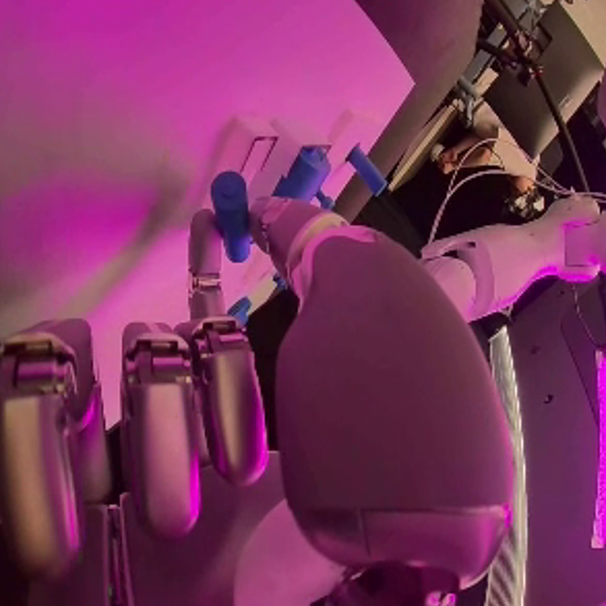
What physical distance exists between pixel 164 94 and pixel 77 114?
29 millimetres

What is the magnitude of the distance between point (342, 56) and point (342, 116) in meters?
0.055

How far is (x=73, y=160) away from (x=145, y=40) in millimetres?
35

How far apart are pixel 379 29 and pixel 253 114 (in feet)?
0.351

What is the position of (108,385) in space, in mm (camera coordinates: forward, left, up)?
(187, 156, -56)

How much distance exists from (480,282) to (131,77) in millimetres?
440

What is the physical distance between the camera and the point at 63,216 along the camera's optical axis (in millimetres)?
67

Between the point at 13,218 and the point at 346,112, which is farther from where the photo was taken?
the point at 346,112

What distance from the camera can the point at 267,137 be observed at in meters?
0.117

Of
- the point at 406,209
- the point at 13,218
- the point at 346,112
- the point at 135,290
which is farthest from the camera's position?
the point at 406,209

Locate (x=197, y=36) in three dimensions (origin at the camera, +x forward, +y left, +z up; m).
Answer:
(0.067, 0.030, 0.067)

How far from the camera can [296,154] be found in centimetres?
13.6

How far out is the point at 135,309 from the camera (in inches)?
5.82

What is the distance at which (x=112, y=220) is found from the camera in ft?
0.293

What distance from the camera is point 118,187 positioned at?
8.2 cm

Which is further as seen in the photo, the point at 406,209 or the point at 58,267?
the point at 406,209

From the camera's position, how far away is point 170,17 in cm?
5.6

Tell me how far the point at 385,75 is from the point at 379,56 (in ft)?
0.117

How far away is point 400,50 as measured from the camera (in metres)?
0.192

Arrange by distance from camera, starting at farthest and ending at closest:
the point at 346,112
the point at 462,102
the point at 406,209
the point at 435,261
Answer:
1. the point at 406,209
2. the point at 462,102
3. the point at 435,261
4. the point at 346,112

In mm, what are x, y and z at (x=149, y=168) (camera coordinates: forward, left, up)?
(89, 56, 41)

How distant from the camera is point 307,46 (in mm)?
109
